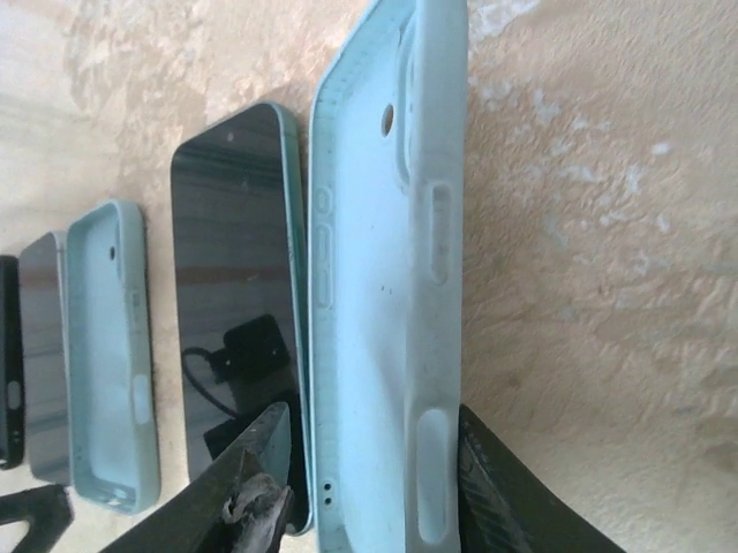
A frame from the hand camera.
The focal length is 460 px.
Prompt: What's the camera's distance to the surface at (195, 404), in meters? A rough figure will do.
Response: Roughly 0.18 meters.

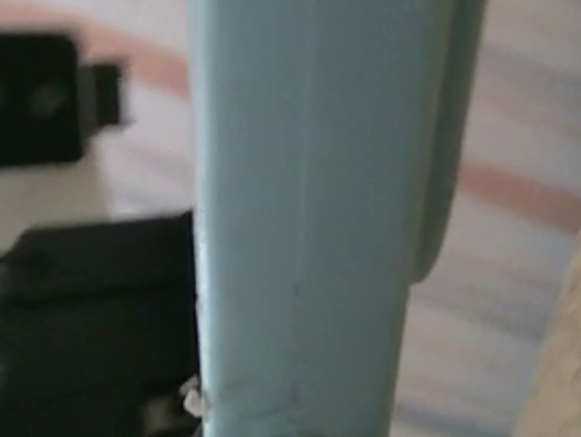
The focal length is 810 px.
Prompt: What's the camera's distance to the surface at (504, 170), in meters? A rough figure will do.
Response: Roughly 0.75 meters.

